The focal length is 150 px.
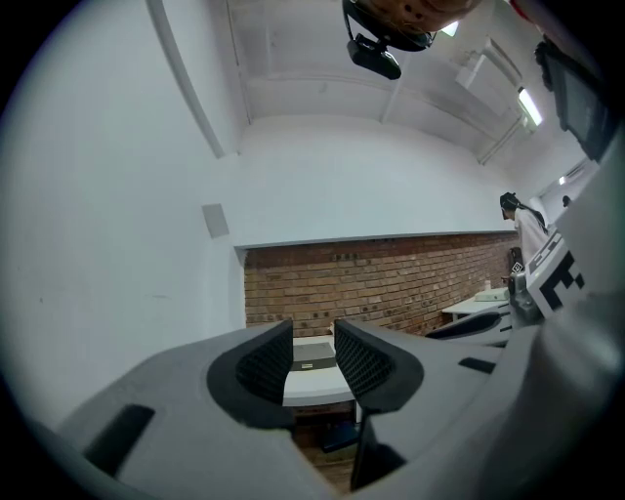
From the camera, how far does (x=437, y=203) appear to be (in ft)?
3.796

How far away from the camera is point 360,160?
4.102 ft

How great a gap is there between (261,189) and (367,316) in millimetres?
1277

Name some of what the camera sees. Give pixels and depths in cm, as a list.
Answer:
- box [311, 354]: 54.7 cm

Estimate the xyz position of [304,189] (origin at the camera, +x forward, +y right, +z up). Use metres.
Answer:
(1.108, -0.065, 0.460)

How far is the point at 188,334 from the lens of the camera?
56.5 cm

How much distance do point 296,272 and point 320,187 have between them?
701 millimetres

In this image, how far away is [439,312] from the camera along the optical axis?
100.0 centimetres

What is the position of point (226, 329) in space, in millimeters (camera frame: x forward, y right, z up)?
(742, -516, -487)

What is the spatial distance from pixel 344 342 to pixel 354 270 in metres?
1.052

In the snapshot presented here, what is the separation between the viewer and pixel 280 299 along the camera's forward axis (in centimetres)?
101.3

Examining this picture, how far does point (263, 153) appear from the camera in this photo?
1234mm

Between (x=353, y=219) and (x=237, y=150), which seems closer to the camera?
(x=353, y=219)

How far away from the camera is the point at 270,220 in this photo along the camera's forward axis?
102.3 centimetres

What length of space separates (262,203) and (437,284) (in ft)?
5.399

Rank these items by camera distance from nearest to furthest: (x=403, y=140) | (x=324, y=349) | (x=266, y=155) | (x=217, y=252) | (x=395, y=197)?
(x=324, y=349) → (x=217, y=252) → (x=395, y=197) → (x=266, y=155) → (x=403, y=140)

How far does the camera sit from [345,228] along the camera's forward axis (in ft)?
3.380

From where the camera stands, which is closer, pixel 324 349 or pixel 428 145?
pixel 324 349
